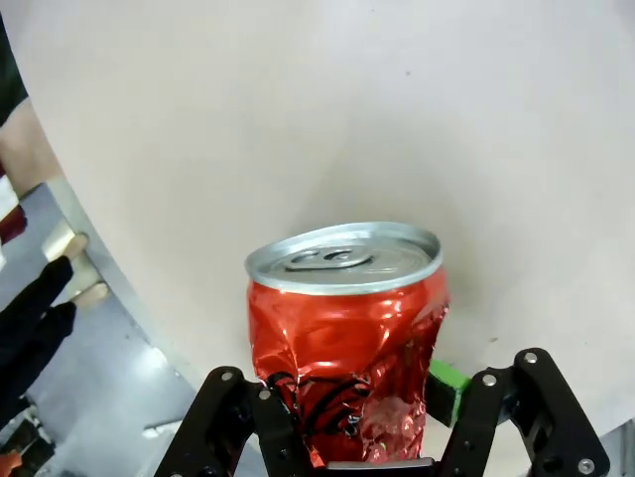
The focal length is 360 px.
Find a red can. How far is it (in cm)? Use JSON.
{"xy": [349, 298], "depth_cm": 9.6}
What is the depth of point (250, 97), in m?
0.126
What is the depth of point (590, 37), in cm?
9.4
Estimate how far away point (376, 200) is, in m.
0.134
